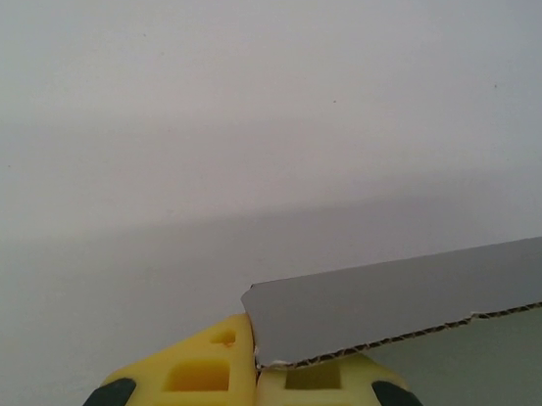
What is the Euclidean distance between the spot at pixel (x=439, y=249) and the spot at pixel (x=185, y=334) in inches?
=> Around 6.5 inches.
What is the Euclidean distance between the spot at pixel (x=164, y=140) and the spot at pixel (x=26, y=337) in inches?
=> Around 5.2 inches.
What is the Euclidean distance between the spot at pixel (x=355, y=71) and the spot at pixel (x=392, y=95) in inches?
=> Around 1.4 inches.
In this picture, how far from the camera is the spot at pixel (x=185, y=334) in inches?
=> Around 7.3 inches.
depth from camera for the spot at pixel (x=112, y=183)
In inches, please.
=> Around 8.5 inches.
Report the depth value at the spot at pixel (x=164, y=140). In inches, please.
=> Around 9.5 inches.
